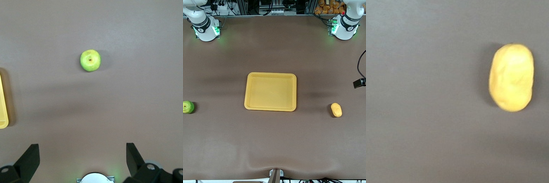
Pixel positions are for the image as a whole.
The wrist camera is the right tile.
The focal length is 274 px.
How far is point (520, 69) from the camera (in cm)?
35.0
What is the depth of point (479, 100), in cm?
41.3
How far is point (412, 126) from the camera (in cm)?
42.6
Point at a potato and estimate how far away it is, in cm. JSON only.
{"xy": [512, 77], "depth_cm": 35.3}
